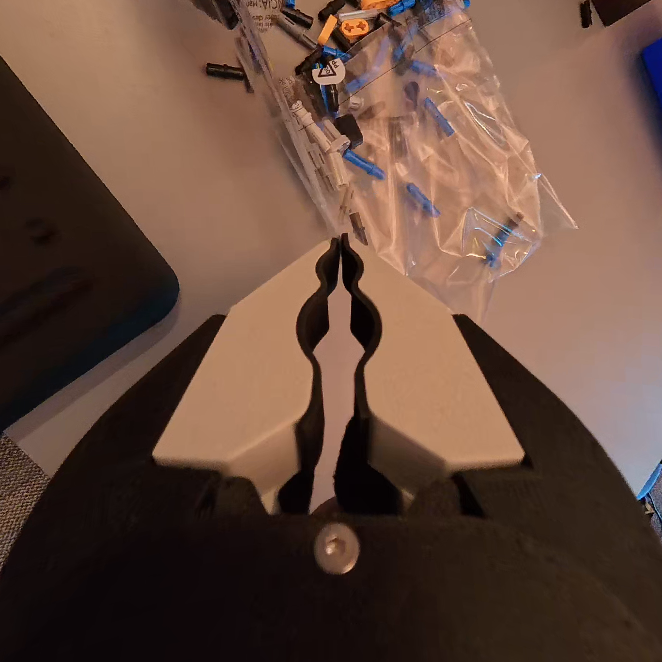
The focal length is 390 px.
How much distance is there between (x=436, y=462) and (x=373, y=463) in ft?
0.052

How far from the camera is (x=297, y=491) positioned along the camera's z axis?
0.642 feet

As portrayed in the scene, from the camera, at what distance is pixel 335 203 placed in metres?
0.177

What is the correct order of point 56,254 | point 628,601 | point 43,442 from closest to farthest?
point 628,601 < point 56,254 < point 43,442

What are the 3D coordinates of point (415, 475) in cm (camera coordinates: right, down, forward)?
(1.5, 2.5, 7.2)

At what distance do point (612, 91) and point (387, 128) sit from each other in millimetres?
191

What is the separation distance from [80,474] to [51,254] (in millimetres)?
104

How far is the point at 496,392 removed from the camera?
7.7cm

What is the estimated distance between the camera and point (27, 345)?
13.8 cm

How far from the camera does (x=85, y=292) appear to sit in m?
0.142

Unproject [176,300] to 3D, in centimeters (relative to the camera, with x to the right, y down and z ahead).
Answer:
(-6.3, -1.4, 16.1)

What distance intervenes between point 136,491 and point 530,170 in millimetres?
261

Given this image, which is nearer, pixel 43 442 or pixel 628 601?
pixel 628 601

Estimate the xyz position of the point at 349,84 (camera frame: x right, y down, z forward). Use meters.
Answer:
(0.010, -0.125, 0.181)

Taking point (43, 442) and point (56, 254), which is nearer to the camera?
point (56, 254)

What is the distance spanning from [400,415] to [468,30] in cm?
24.2

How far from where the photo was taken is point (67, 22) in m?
0.142

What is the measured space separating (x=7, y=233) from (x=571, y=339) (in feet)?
0.981

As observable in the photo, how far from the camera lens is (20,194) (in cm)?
13.1

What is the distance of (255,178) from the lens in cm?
17.5

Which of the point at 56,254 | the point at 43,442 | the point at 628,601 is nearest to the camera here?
the point at 628,601

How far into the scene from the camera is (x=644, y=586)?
54 mm
